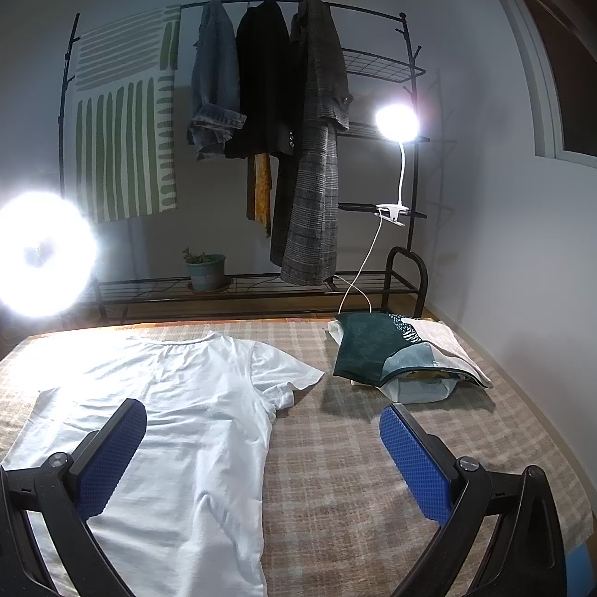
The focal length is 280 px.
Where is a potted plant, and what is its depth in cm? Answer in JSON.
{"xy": [206, 270], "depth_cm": 100.6}
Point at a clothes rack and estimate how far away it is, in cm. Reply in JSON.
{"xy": [124, 293], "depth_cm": 116.6}
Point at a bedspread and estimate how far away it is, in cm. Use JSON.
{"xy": [346, 527], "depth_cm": 22.8}
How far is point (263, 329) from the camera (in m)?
0.613
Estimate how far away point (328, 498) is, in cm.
26.4
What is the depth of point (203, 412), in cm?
38.6
